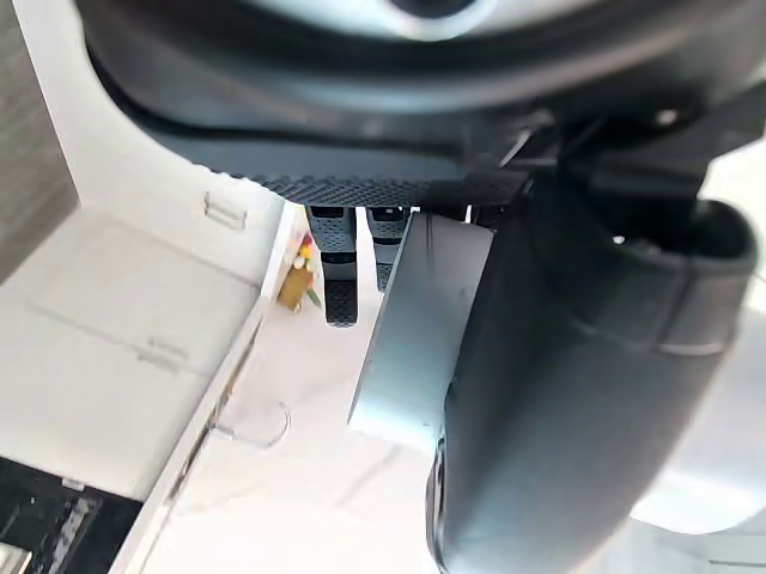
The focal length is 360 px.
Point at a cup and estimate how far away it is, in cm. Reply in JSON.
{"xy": [419, 324], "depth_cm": 8.7}
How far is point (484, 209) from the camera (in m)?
0.108
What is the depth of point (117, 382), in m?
1.102
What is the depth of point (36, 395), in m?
1.011
